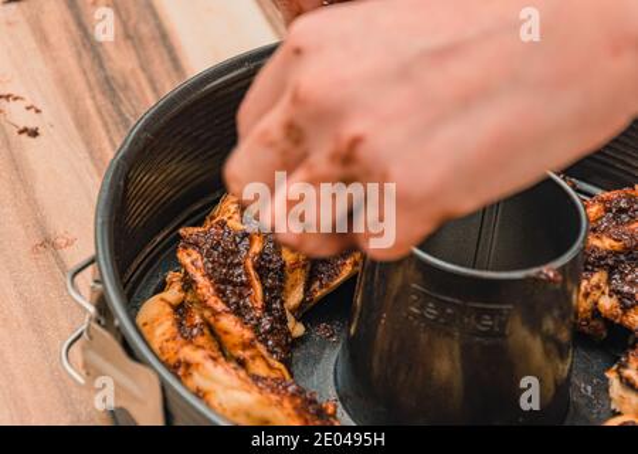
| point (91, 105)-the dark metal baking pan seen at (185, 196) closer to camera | dark metal baking pan seen at (185, 196) |
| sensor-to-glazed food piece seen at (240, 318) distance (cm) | 52.9 |
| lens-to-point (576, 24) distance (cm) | 41.0 |
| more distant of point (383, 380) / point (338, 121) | point (383, 380) |
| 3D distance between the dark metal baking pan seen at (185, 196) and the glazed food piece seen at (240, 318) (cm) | 8.7 |
